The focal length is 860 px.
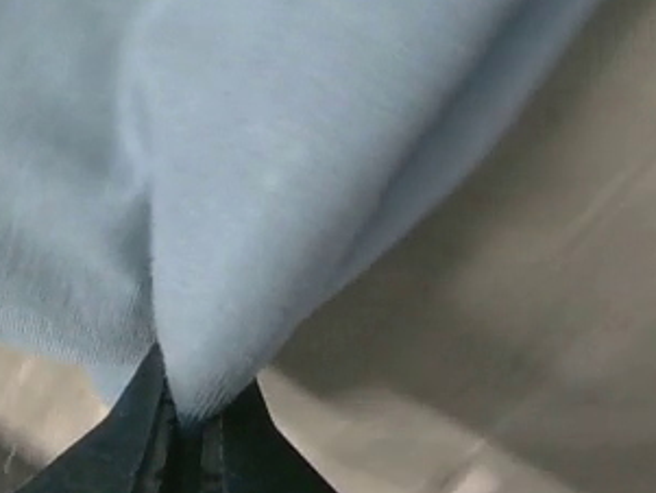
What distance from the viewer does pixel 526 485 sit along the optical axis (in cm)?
15.4

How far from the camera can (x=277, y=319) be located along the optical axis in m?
0.124

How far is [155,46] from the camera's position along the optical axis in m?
0.131

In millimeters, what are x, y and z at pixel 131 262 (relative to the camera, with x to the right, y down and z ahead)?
(-33, 3, 142)

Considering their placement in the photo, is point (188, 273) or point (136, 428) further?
point (188, 273)

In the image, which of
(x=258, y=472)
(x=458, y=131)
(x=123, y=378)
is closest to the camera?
(x=258, y=472)

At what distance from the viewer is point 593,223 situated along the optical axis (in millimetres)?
126

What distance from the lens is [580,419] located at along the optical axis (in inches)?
5.61

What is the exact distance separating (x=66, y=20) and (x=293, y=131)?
0.049 meters

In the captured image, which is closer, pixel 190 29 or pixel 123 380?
pixel 190 29

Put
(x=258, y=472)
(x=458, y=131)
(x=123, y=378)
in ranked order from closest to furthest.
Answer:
(x=258, y=472) → (x=458, y=131) → (x=123, y=378)

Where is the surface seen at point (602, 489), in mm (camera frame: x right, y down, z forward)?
(45, 40, 146)

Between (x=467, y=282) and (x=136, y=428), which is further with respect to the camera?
(x=467, y=282)

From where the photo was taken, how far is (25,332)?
0.497 ft

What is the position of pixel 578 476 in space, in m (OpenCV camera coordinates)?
(0.041, 0.038, 0.147)

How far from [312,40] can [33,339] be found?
0.077 m

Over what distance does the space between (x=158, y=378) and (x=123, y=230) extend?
0.030 metres

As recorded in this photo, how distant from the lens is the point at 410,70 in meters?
0.112

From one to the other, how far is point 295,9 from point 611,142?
0.046 m

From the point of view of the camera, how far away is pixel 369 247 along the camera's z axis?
13.1 centimetres

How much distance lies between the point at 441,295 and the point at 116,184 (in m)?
0.057

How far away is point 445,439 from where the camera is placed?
0.158m
